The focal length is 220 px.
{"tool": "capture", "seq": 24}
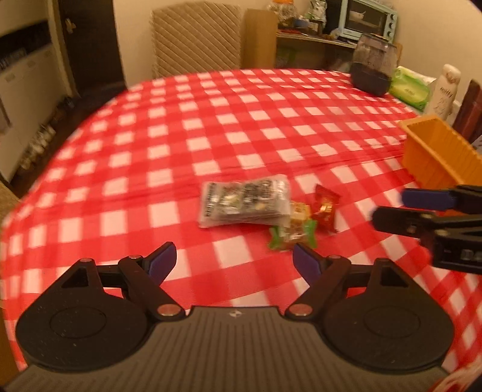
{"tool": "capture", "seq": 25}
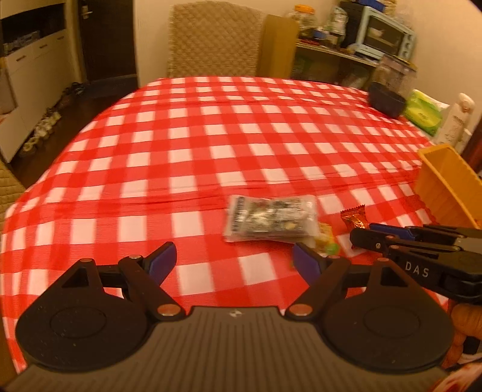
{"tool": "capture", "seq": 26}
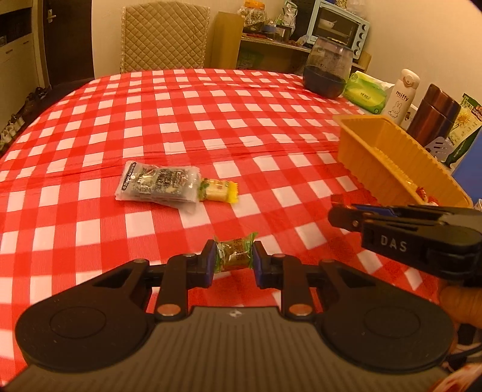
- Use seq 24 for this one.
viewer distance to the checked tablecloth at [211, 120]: 34 cm
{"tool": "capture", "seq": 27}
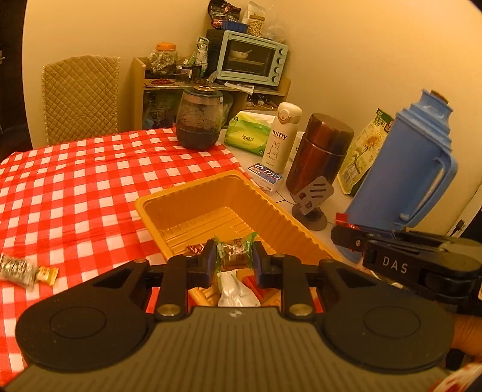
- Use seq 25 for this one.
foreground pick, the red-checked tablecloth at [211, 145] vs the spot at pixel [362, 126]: The red-checked tablecloth at [211, 145]
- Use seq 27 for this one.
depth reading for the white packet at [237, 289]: 28 cm
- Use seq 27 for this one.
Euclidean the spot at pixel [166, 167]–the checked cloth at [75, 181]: 22 cm
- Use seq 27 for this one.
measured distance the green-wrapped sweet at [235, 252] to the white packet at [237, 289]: 16 cm
